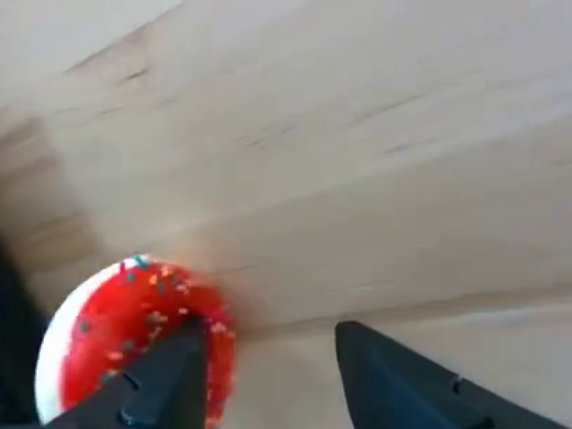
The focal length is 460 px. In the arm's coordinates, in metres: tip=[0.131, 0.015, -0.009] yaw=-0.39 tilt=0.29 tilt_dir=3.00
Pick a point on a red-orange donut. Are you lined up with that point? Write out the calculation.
Red-orange donut: at (137, 298)
Going straight down, the gripper lands at: (282, 335)
Error right in the image ≈ -0.028 m
Error up in the image ≈ 0.016 m
Image right, in the arm's axes = (cos(yaw), sin(yaw)) = (cos(-0.39), sin(-0.39)) = (0.925, -0.380)
Image up, in the arm's axes = (-sin(yaw), cos(yaw)) = (0.380, 0.925)
Move = error right * image right + error up * image up = -0.028 * (0.925, -0.380) + 0.016 * (0.380, 0.925) = (-0.020, 0.025) m
Goal = tip + move = (0.131, 0.015) + (-0.020, 0.025) = (0.111, 0.040) m
Distance to move = sqrt((-0.020)^2 + 0.025^2) = 0.032 m
Lined up (within 0.02 m)? 0.032 >= 0.02, so no
